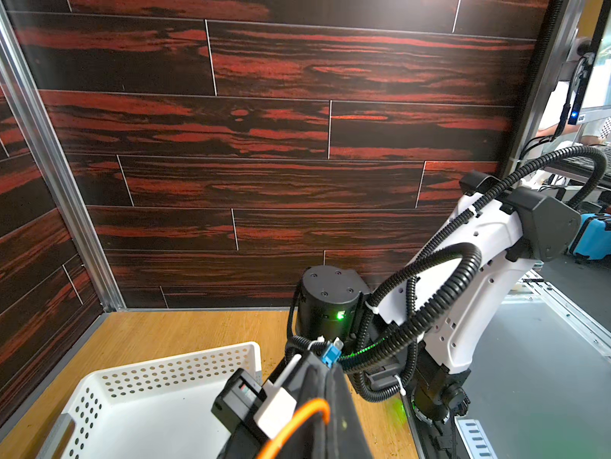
* **the spot at (390,219) z distance from camera:** 639 mm.
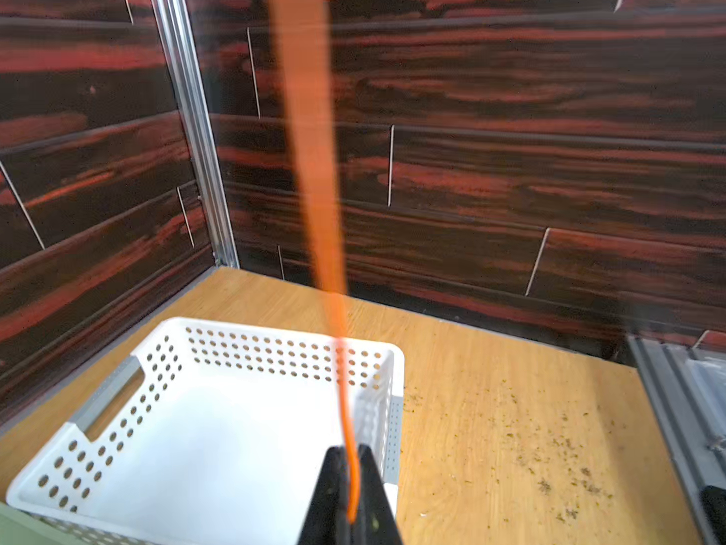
* **the spot at (604,145) z distance from camera:** 405 mm.
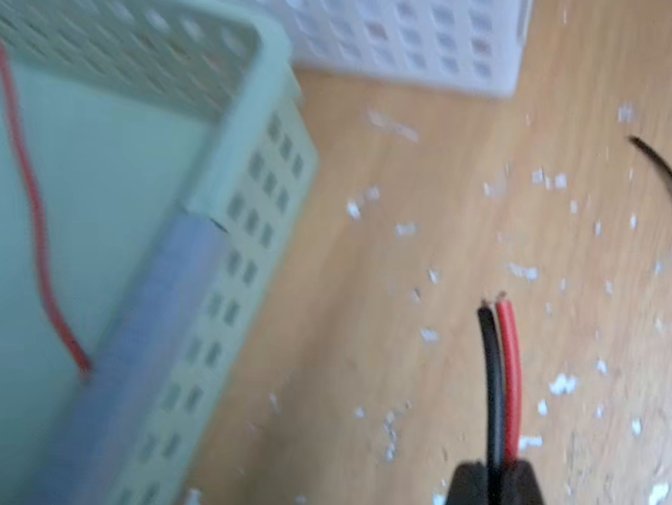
* **the spot at (215,50) z distance from camera:** 201 mm.
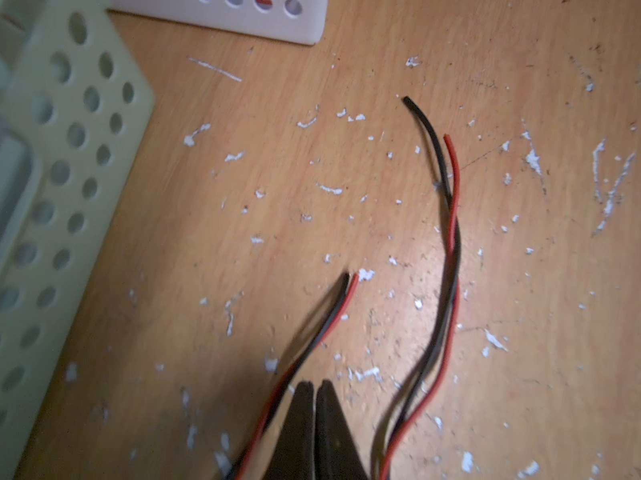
* **the spot at (587,431) z distance from camera:** 137 mm.
